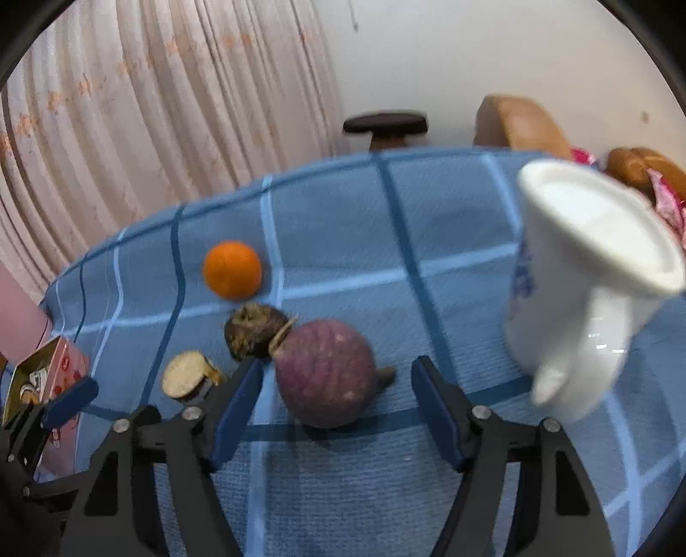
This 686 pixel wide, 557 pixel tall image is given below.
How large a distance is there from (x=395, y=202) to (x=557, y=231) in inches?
5.63

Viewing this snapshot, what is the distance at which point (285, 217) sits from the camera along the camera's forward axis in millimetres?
210

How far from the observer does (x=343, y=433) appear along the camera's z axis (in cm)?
12.0

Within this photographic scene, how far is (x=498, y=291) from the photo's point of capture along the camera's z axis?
0.16 metres

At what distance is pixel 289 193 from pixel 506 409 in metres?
0.22

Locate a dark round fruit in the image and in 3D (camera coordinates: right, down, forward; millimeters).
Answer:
(255, 336), at (-46, 25, 148)

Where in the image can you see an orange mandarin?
(233, 269)

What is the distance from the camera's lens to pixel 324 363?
10.1 centimetres

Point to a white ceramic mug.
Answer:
(588, 291)

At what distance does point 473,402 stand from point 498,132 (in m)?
1.18

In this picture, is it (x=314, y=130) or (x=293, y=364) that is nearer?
(x=293, y=364)

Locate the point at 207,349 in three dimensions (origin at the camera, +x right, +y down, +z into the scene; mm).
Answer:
(-95, 42, 177)

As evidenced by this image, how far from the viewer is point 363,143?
6.934 ft

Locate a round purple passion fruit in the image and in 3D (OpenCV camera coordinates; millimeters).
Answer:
(326, 373), at (-3, 31, 99)

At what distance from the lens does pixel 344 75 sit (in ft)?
5.58

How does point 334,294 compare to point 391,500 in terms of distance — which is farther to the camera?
point 334,294

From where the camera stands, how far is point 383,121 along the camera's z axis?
1.50 meters

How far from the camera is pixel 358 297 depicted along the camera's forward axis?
184mm

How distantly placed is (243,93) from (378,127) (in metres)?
0.91

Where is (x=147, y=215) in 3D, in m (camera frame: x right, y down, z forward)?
(-0.859, -0.360, 0.944)

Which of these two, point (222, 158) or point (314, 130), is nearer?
point (222, 158)
